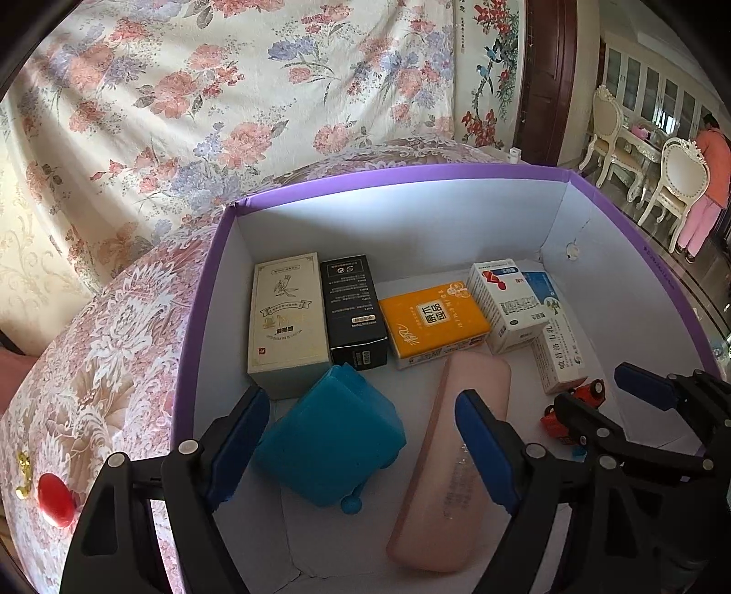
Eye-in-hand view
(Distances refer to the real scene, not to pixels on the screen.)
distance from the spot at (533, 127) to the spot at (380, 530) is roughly two hundred two centimetres
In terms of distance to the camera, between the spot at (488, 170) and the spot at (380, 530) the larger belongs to the spot at (488, 170).
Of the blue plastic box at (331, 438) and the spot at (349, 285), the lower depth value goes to the blue plastic box at (331, 438).
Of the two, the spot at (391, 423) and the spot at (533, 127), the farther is the spot at (533, 127).
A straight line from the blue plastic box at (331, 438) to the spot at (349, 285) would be twelve centimetres long.
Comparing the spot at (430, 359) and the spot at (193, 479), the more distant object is the spot at (430, 359).
